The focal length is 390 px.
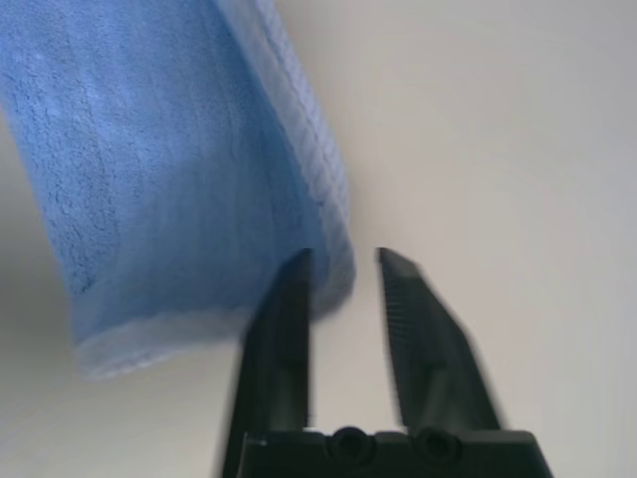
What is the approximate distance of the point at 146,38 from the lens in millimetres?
149

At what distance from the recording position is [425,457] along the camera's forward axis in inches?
2.39

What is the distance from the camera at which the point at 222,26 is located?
152 mm

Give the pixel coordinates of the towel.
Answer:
[150, 149]

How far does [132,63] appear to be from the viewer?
14.8cm

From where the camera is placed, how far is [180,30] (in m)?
0.151

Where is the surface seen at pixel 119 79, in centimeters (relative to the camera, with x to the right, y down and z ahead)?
(-7.3, -6.1, 14.8)

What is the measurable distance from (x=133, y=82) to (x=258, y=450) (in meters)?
0.141

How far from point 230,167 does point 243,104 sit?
0.024m

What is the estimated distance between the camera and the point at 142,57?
0.489 feet

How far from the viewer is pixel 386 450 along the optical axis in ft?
0.200

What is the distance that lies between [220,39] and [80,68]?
0.175 feet

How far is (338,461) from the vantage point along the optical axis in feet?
0.201

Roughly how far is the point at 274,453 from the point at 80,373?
5.21 inches

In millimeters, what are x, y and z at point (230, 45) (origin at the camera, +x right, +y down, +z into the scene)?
(-32, -74, 149)
